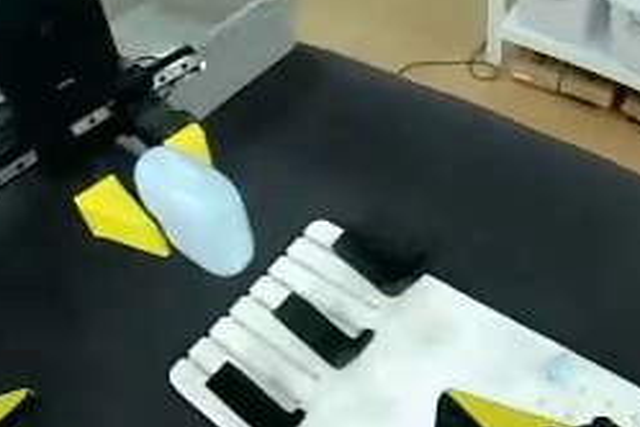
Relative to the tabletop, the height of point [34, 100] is 7 in.
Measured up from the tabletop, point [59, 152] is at 6 in.
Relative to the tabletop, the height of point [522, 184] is 0 in.
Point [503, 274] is 0 in above the tabletop.
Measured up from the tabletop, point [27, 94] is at 7 in.
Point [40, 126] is 7 in above the tabletop.
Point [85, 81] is 7 in above the tabletop.
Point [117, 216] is 6 in above the tabletop.
